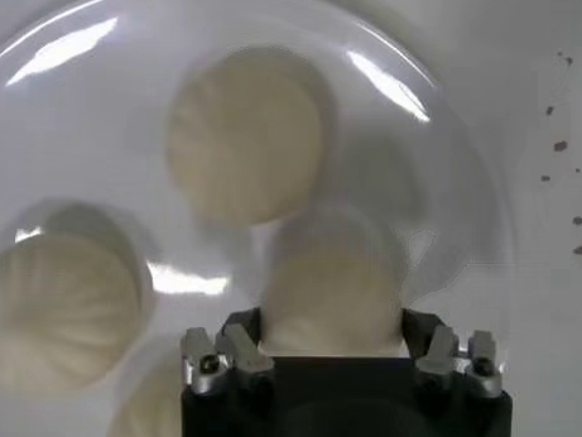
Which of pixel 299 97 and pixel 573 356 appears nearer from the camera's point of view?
pixel 299 97

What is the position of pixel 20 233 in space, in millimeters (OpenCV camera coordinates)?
(-146, 8, 229)

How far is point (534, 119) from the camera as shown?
235 mm

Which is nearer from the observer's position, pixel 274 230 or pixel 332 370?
pixel 332 370

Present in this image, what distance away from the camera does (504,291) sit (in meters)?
0.239

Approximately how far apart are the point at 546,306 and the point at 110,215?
262 millimetres

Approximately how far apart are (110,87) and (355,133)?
13.1 centimetres

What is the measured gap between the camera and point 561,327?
24.6 cm

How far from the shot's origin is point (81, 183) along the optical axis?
22.9cm

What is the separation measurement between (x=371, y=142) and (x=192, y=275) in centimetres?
12.6

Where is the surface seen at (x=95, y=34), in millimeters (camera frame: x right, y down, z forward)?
(-97, -91, 209)

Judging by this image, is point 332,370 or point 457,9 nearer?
point 332,370

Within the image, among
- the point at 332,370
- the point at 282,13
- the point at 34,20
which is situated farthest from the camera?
the point at 34,20

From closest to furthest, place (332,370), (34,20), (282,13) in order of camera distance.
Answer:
(332,370), (282,13), (34,20)

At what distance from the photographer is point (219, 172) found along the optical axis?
20.6 centimetres

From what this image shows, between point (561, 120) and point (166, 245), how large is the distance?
0.241 metres

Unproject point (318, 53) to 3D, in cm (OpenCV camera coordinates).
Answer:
(1.5, -8.5, 21.3)

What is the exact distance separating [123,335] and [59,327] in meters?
0.029

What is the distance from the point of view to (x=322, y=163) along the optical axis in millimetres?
230

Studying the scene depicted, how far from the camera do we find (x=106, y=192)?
0.231m

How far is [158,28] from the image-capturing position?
0.692 feet

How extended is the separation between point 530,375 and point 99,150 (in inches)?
11.29

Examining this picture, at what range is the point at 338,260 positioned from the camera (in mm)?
223
